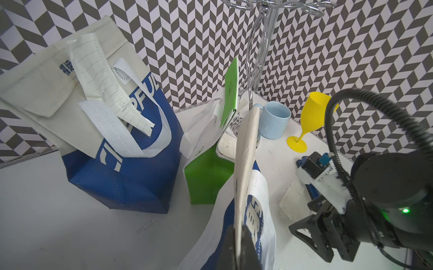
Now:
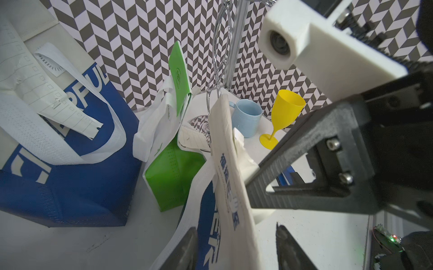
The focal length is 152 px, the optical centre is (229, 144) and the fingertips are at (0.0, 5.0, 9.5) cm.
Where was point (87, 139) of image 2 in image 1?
[146, 137]
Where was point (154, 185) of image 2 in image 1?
[189, 179]
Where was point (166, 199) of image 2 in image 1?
[198, 194]
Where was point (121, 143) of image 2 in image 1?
[167, 141]
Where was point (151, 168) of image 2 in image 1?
[190, 165]
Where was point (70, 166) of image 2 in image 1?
[134, 158]
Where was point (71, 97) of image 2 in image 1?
[133, 101]
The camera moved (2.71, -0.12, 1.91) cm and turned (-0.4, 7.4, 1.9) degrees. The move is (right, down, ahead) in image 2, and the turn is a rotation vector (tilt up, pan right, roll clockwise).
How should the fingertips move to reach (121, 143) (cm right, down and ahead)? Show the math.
In image 1: (167, 141)
Lens distortion: small
With the camera's turn undone = (167, 141) rotated by (0.4, -7.4, -1.9) degrees = (143, 142)
Disparity in x = 143 − 121 = 22 px
Pixels from centre = 143 − 229 = -86 px
Depth = (focal length × move right − pixels from centre × move ahead) ÷ disparity = (152 × 2.71 − (-86) × 1.91) ÷ 22 = (411.92 − (-164.26)) ÷ 22 = 576.18 ÷ 22 = 26.2 cm
Right of the camera ≈ -18.9 cm
Down from the camera ≈ -0.2 cm
Offset = (right, down, depth) − fingertips = (-18.9, -0.2, 26.2) − (0.0, 5.0, 9.5) = (-18.9, -5.2, 16.7) cm
Between the fingers? no
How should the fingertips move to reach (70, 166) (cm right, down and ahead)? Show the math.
In image 1: (134, 158)
Lens distortion: small
With the camera's turn undone = (134, 158) rotated by (0.4, -7.4, -1.9) degrees = (105, 162)
Disparity in x = 105 − 70 = 35 px
Pixels from centre = 105 − 229 = -124 px
Depth = (focal length × move right − pixels from centre × move ahead) ÷ disparity = (152 × 2.71 − (-124) × 1.91) ÷ 35 = (411.92 − (-236.84)) ÷ 35 = 648.76 ÷ 35 = 18.5 cm
Right of the camera ≈ -19.6 cm
Down from the camera ≈ 2.4 cm
Offset = (right, down, depth) − fingertips = (-19.6, 2.4, 18.5) − (0.0, 5.0, 9.5) = (-19.6, -2.6, 9.0) cm
Between the fingers? no
